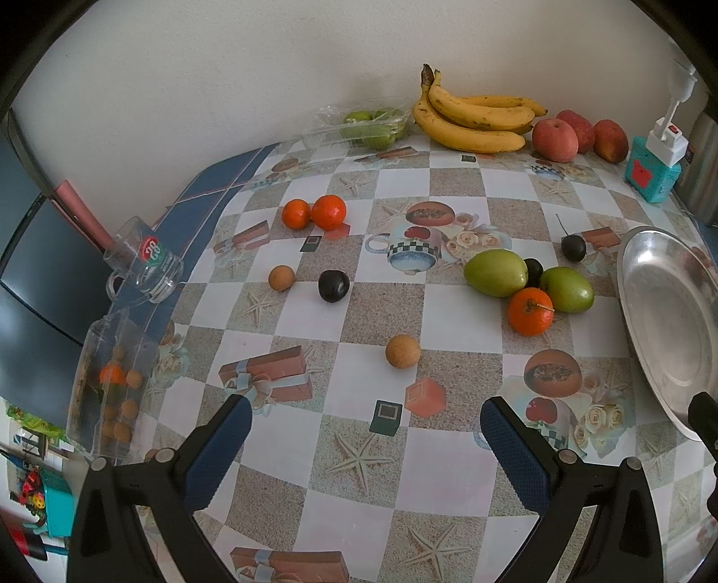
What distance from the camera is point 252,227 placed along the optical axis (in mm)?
342

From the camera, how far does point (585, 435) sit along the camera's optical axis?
0.141 meters

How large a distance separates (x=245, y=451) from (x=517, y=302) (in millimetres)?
248

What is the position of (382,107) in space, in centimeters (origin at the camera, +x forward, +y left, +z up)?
(39.3, -3.3, 37.5)

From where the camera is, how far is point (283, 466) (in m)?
0.186

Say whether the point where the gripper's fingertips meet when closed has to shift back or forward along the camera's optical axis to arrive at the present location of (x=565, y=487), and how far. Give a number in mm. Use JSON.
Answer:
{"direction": "back", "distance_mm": 83}

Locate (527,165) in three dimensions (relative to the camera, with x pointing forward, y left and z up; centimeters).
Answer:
(28.6, -22.4, 20.6)

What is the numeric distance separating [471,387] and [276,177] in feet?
1.355

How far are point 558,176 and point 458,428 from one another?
0.343 metres

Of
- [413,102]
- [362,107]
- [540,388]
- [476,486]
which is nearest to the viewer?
[476,486]

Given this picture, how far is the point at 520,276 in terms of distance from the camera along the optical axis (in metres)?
0.185

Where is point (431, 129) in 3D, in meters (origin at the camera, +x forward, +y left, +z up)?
(0.320, -0.097, 0.266)

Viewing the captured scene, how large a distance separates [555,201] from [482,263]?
0.558 ft

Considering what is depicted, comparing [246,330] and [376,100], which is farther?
[376,100]

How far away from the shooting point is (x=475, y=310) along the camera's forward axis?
21.4cm

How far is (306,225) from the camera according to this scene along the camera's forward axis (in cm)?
30.8

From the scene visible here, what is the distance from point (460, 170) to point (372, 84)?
26.2cm

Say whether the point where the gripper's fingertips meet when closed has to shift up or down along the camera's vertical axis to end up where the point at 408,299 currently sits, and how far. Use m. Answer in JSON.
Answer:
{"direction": "up", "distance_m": 0.049}

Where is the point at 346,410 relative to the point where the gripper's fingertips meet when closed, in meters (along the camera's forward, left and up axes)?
(0.068, 0.013, -0.036)

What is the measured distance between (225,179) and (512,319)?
0.563m

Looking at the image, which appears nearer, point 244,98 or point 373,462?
point 373,462

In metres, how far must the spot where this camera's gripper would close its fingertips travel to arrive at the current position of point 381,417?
0.072

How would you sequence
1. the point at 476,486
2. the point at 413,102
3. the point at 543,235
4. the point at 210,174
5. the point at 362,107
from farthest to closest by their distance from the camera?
1. the point at 210,174
2. the point at 362,107
3. the point at 413,102
4. the point at 543,235
5. the point at 476,486

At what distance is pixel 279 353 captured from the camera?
0.237 m

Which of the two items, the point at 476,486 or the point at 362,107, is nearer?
the point at 476,486

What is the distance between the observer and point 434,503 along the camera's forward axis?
0.151 meters

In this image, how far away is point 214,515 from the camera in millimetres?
170
